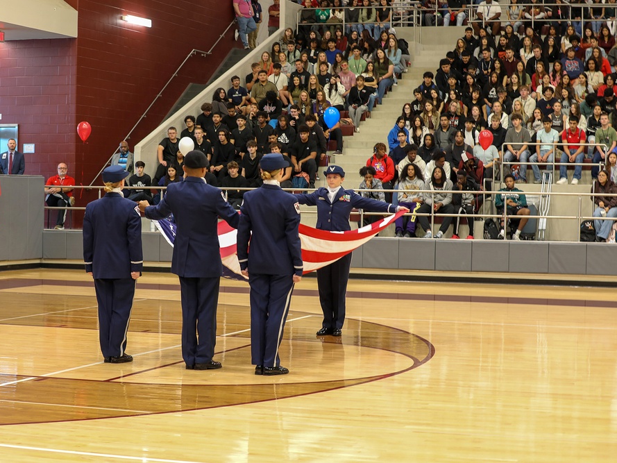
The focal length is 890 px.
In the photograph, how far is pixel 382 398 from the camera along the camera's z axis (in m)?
6.76

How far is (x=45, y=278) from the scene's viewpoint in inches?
627

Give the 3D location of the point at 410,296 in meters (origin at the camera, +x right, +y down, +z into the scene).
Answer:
(1.58, 1.01, 13.87)

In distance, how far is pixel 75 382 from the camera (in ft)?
23.7

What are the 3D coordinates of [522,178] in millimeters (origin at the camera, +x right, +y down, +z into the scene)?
(4115, -1029, 17273)

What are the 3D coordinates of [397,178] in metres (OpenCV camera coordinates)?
(1.73, -1.04, 17.41)

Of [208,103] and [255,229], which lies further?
[208,103]

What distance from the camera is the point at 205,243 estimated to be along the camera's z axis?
7.95 m

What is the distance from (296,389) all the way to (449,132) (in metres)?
11.6

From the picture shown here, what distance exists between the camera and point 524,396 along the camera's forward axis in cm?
696

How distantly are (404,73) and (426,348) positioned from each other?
14.1 meters

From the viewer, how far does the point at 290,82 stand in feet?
68.5

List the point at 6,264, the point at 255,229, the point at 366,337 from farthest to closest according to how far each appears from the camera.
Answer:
the point at 6,264
the point at 366,337
the point at 255,229

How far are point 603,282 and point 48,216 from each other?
446 inches

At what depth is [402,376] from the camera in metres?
7.67

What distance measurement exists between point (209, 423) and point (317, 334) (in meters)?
4.01

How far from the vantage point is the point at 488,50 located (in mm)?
19991

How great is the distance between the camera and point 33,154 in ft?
69.1

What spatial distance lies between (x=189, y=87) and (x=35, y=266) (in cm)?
814

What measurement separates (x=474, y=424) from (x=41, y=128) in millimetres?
17119

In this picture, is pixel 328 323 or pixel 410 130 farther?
pixel 410 130

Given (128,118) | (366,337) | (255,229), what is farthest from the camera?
(128,118)

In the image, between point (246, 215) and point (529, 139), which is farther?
point (529, 139)
